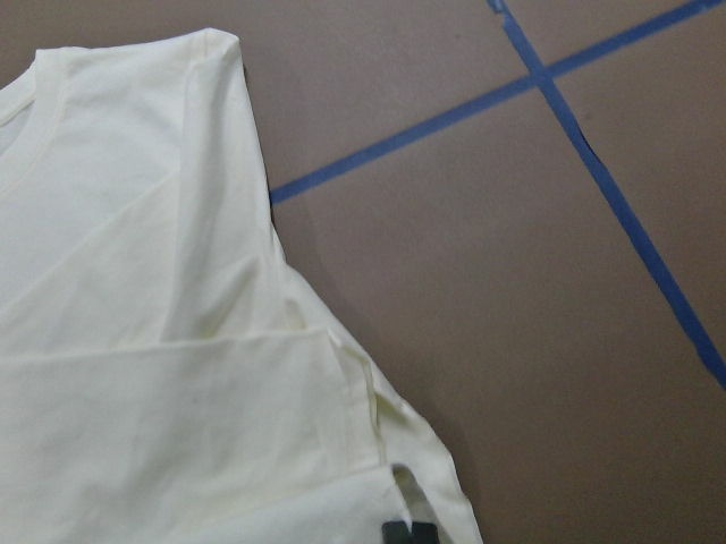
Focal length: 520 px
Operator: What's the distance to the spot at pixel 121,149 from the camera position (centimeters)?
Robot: 34.2 cm
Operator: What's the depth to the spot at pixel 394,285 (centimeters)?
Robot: 30.6 cm
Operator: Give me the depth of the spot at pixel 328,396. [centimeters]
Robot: 27.7 cm
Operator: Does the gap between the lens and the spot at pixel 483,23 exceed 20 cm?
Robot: Yes
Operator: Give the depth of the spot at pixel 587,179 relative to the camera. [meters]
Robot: 0.310 m
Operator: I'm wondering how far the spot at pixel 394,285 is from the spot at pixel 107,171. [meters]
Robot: 0.200 m
